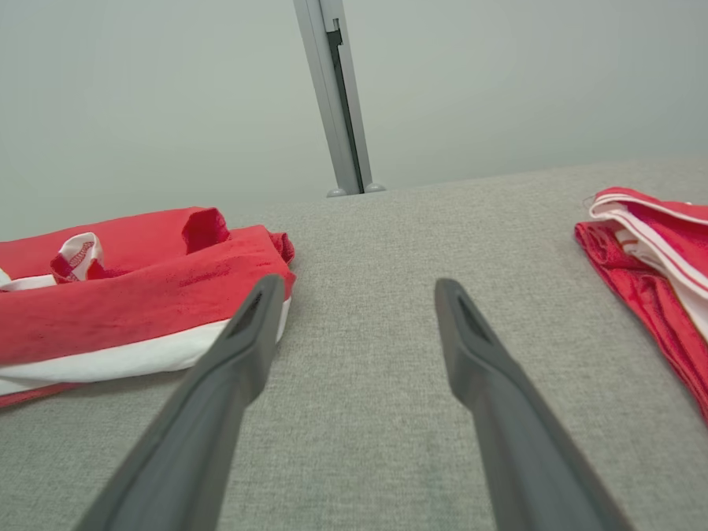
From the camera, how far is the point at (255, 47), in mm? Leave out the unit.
577
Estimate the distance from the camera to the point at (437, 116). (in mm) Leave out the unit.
602
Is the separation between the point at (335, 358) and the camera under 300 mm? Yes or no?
Yes.
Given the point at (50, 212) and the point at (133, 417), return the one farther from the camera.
point at (50, 212)
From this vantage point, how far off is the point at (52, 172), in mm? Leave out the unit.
747
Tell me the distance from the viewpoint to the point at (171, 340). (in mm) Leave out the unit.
208
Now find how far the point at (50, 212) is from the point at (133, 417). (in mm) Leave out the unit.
821
